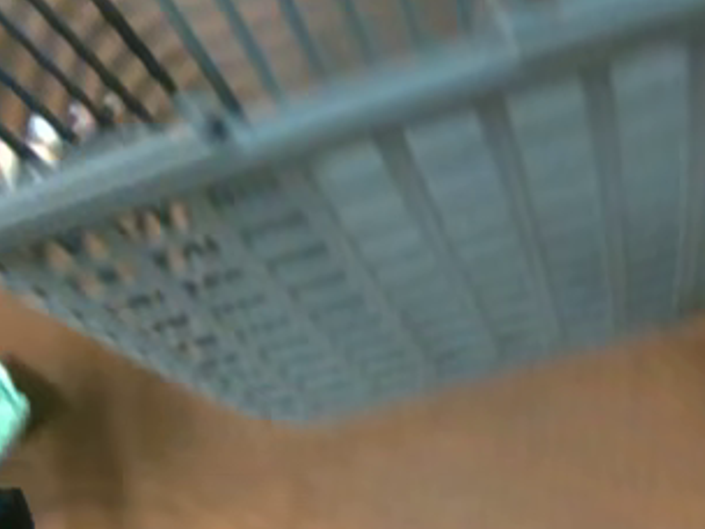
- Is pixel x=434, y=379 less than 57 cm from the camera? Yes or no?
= Yes.
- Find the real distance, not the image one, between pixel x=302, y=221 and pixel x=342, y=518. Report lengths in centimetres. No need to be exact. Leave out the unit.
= 23
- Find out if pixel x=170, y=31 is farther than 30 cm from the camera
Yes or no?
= Yes.
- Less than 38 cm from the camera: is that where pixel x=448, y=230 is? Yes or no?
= Yes.
